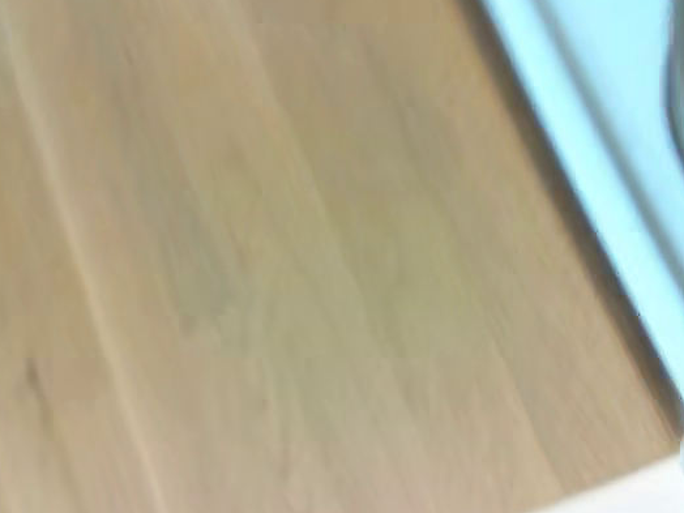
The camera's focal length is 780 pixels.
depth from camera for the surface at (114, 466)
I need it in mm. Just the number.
414
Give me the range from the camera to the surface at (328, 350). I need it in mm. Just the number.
386
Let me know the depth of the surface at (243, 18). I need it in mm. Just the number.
416
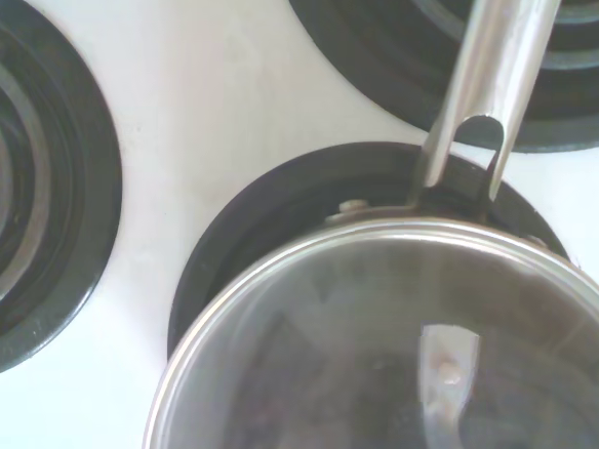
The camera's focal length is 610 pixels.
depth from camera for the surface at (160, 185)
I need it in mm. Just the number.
281
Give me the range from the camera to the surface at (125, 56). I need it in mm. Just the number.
279
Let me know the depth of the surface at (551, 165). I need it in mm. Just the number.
274
